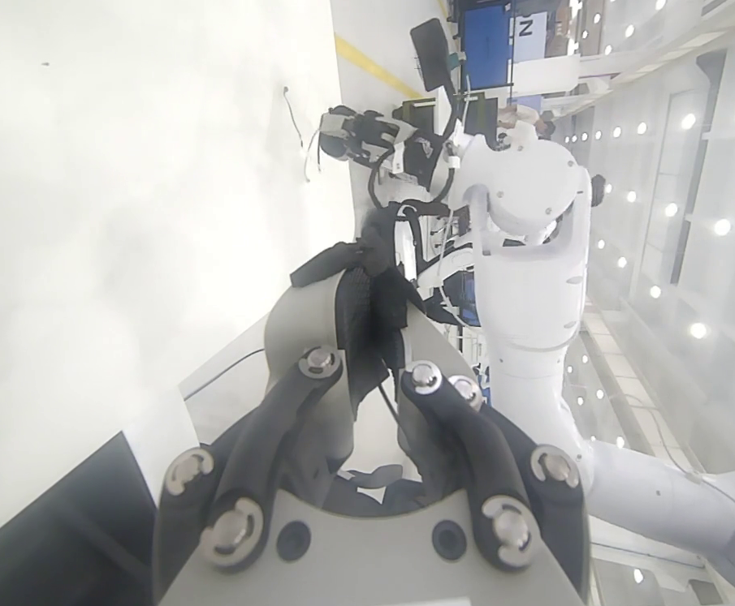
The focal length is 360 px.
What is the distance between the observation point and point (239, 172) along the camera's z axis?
37.0cm

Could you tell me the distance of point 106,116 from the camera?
9.57 inches

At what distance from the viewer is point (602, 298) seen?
6.055 metres

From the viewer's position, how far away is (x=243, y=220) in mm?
379

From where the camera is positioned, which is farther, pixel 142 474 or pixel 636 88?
pixel 636 88

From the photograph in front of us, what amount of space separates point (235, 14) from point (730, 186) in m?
6.133

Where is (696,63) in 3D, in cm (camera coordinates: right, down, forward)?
(451.2, -329.2, 459.3)

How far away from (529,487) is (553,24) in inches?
272.61

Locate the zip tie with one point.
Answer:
[301,136]

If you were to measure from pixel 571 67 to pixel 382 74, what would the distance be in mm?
4461

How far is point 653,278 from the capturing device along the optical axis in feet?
17.375

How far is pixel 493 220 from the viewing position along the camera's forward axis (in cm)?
35.3

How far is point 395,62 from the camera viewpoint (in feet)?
9.184

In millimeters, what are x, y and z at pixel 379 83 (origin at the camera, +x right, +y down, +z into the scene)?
(92, -1592, 2524)

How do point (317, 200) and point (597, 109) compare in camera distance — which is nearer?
point (317, 200)

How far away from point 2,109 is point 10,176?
0.035 m

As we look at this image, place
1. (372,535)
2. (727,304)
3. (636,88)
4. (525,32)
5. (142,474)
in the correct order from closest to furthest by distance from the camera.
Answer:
(372,535)
(142,474)
(727,304)
(525,32)
(636,88)

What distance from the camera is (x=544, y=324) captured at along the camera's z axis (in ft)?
1.179
